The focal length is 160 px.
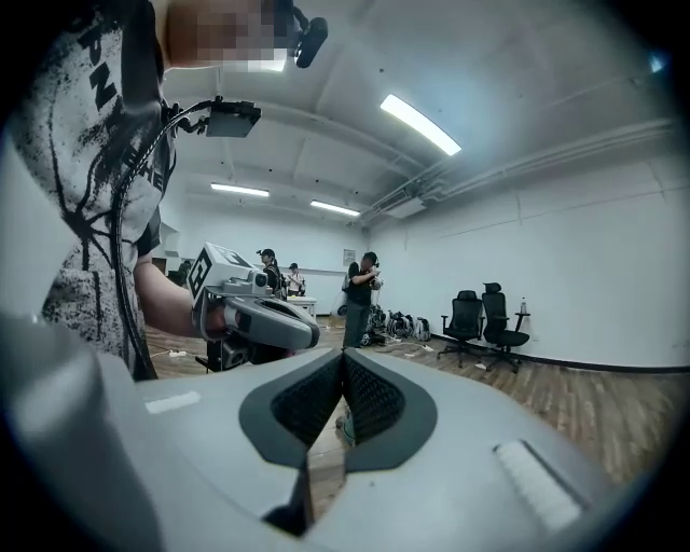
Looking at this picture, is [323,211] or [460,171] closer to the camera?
[460,171]

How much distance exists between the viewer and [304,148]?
2510mm

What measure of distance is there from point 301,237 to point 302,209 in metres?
0.83

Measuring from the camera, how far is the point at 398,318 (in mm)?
3503

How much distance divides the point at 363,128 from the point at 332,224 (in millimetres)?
3205

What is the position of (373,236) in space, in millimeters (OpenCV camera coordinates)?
(983, -1146, 5477)

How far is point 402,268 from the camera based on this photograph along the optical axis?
4.15 meters

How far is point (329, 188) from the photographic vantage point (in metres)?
3.81

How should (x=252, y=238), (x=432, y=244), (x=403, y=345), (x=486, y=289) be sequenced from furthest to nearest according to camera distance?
(x=252, y=238)
(x=432, y=244)
(x=403, y=345)
(x=486, y=289)

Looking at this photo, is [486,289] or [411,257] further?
[411,257]

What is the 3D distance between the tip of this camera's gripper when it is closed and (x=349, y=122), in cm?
310.3

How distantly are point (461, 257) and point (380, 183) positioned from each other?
2458mm

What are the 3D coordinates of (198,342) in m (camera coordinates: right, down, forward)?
(-2.356, 1.170, 1.980)

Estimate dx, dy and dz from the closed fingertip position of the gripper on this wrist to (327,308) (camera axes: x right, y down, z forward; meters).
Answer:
(-0.564, 1.203, 5.047)

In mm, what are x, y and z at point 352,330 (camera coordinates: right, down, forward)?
(102, 868, 2252)

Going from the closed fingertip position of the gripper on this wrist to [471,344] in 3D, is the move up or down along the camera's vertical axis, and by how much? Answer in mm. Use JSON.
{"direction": "down", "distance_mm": 1290}

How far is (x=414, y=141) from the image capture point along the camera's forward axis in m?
2.30

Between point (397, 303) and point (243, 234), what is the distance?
182.12 inches

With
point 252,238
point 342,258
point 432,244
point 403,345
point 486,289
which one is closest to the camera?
point 486,289

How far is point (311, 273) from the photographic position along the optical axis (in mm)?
4959

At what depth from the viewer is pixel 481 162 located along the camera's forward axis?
81.36 inches

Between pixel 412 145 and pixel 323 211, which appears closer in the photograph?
pixel 412 145

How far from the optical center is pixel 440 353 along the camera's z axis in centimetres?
215.7

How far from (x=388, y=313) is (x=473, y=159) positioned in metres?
3.94

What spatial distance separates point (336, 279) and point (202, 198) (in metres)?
4.70

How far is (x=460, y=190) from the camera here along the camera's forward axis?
2.34m

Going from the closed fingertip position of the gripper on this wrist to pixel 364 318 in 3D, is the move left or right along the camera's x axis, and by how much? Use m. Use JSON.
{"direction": "right", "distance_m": 0.297}
